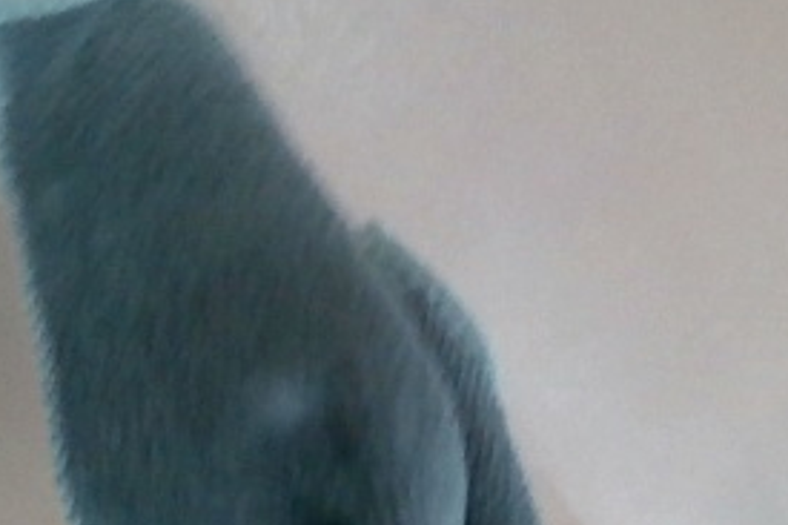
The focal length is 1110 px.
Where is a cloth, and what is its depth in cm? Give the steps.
Position in the image: (244, 403)
Edges: (70, 519), (495, 388)
Size in the image = sqrt((495 - 70)**2 + (519 - 388)**2) = 445 px
Actual size ~ 7.0 cm
Depth = focal length * actual size / size in the image = 1110 * 7.0 / 445 = 17.5 cm
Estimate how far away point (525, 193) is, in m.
0.627
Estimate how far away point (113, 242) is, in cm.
17.2
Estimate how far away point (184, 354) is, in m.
0.171
